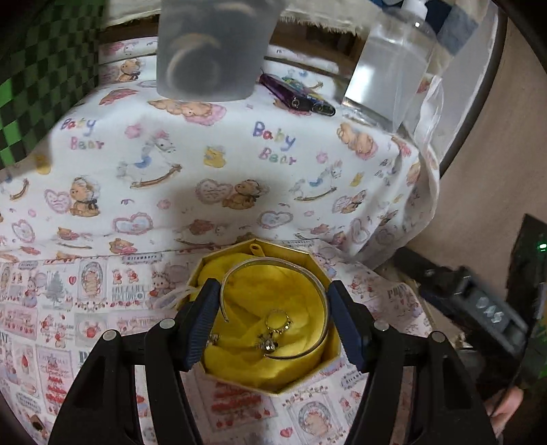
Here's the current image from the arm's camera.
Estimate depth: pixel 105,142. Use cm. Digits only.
8.9
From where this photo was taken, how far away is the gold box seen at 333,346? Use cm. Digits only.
13.1
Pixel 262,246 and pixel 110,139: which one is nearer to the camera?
pixel 110,139
